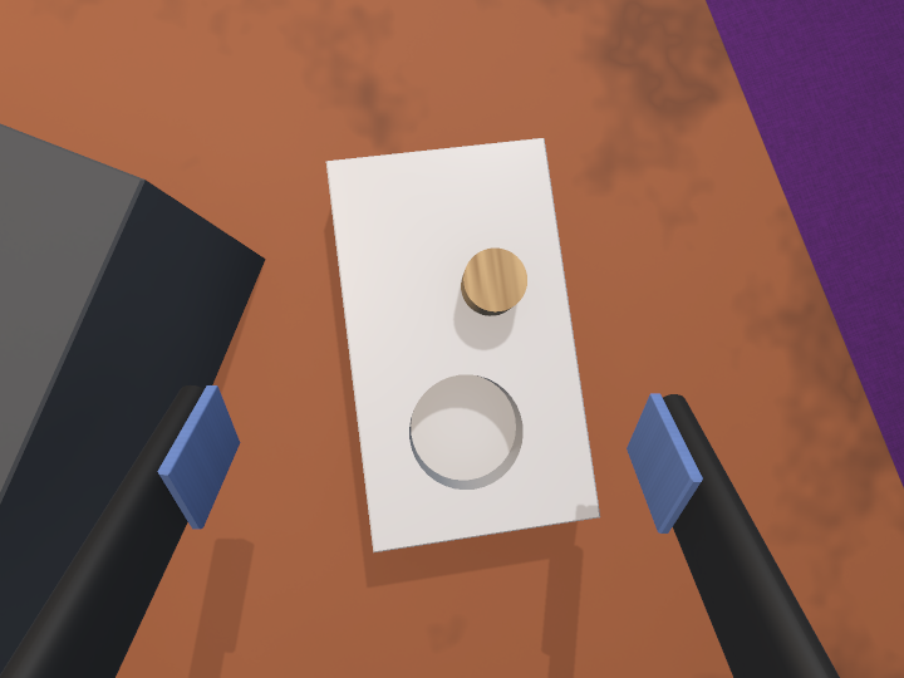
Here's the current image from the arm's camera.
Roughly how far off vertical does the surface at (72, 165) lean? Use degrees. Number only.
90
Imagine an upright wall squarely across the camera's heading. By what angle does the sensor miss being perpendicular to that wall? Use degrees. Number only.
4
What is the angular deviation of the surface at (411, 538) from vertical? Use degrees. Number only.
89
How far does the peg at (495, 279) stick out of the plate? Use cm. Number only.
1.1
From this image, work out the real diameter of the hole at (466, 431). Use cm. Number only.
3.3
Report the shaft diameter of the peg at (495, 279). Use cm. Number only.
1.7
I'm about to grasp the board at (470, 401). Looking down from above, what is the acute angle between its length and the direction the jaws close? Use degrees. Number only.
81
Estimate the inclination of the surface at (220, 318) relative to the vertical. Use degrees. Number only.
0
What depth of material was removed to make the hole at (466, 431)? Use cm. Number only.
1.1
